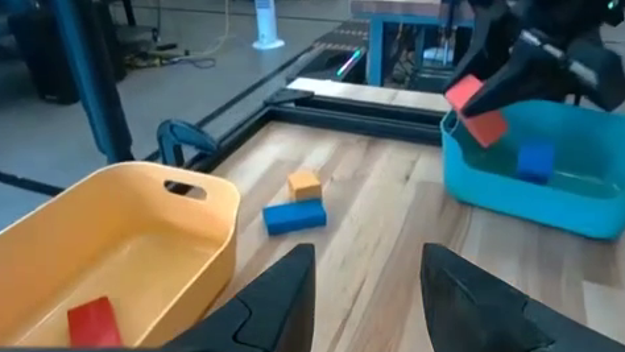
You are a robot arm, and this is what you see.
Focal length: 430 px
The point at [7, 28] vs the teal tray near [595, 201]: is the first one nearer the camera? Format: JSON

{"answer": false}

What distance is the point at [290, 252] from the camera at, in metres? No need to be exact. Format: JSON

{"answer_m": 0.10}

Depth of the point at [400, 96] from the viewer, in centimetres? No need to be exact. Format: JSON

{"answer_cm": 70}

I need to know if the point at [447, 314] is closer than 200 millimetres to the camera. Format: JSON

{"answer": true}

